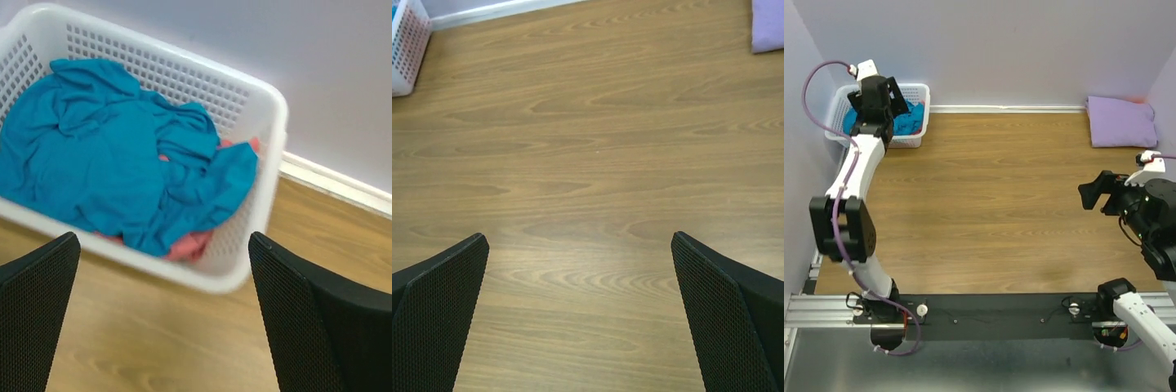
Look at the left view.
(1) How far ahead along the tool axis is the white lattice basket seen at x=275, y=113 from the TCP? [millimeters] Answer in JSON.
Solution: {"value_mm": 242}
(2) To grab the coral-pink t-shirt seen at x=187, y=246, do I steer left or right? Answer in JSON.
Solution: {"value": "right"}
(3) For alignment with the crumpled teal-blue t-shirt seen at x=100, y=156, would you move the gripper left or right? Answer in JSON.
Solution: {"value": "left"}
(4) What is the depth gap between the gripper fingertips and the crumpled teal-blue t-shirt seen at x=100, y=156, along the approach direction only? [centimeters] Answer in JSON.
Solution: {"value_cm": 19}
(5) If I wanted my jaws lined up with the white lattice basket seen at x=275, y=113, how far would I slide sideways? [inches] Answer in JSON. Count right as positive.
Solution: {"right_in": 5}
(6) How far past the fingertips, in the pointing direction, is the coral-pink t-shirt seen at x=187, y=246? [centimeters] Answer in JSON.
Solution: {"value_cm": 11}
